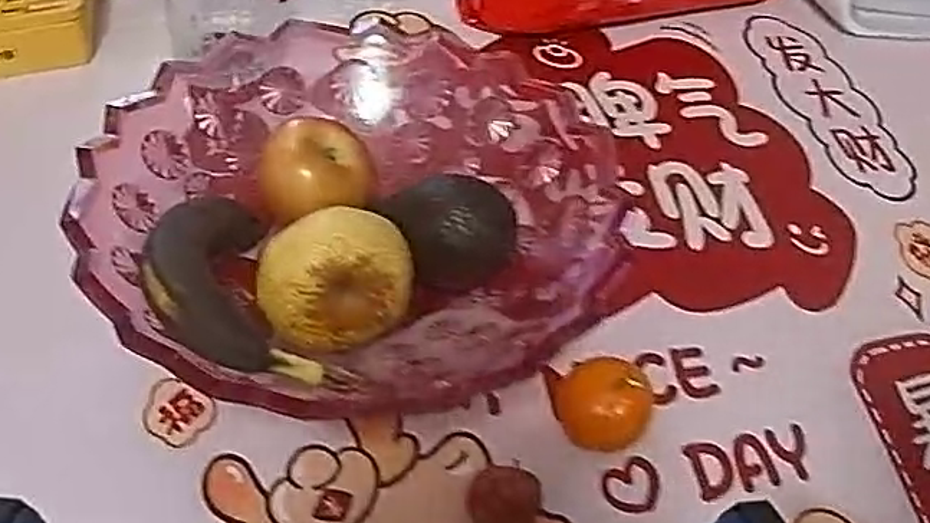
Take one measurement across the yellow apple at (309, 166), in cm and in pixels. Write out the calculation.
Physical span ≈ 5.9 cm
Opposite edges: (258, 179), (369, 152)
Span in pixels = sqrt((369 - 258)^2 + (179 - 152)^2) = 114 px
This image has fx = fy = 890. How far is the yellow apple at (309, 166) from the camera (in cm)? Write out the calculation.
Depth = focal length * physical span / span in pixels = 890 * 5.9 / 114 = 46.1 cm
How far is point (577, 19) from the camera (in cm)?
62.6
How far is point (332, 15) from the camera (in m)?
0.653
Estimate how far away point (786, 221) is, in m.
0.513
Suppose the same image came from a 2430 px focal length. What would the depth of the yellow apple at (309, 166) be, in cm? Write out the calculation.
Depth = focal length * physical span / span in pixels = 2430 * 5.9 / 114 = 125.8 cm
